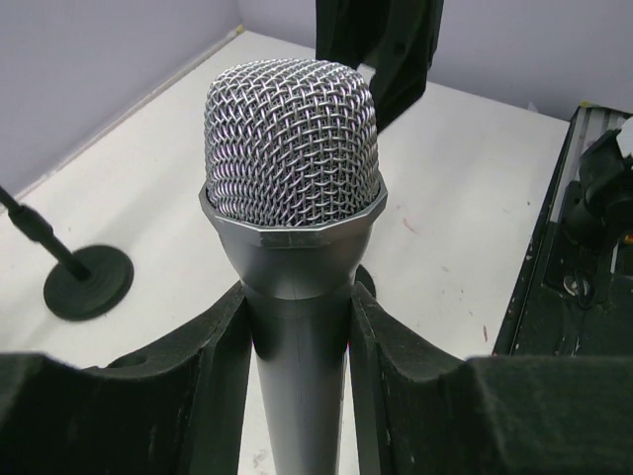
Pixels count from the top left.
how far is point (336, 34) from point (595, 222) in real life
Measure in centimeters. Just the number.
Answer: 40
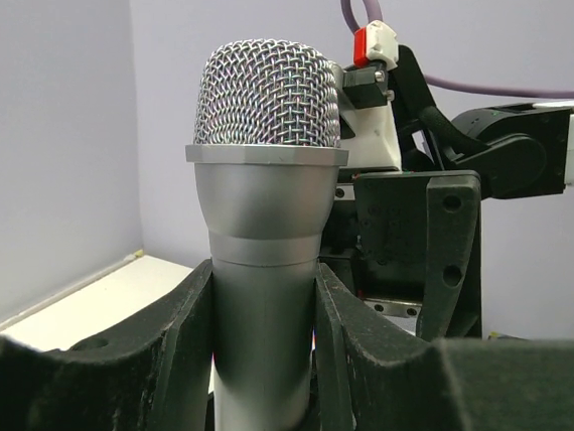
how far is point (212, 235) from point (301, 379) in real life
Measure in centimeters. Just the number.
Answer: 6
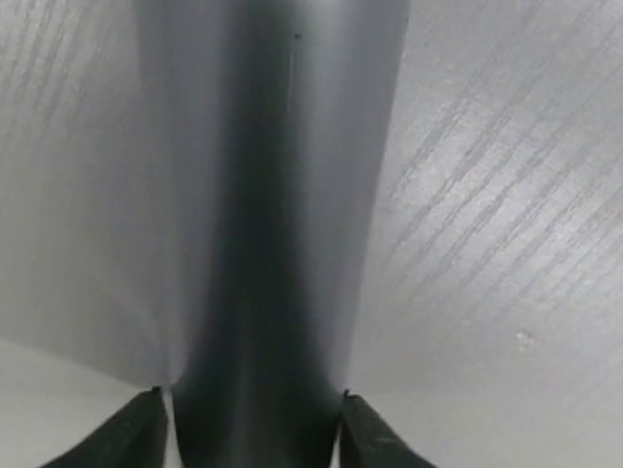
how far is point (76, 177) from point (325, 362) in real life
Measure in centimeters. Just the number.
Answer: 5
